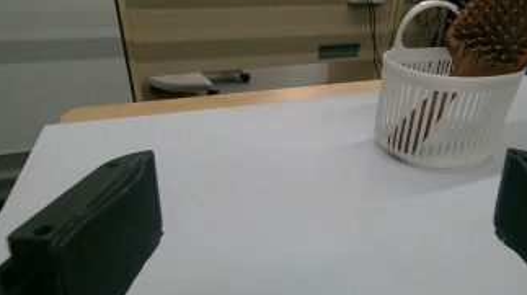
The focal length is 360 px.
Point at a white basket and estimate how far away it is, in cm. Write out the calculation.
Position in the image: (441, 111)
Opposite edges: (384, 63), (504, 114)
Span in the image = sqrt((504 - 384)**2 + (114 - 63)**2) = 130 px
Physical span ~ 11.8 cm
Distance from the camera = focal length * physical span / span in the image = 360 * 11.8 / 130 = 32.7 cm
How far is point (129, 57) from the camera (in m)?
1.315
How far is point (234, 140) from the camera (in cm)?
37.1
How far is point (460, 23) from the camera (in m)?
0.333
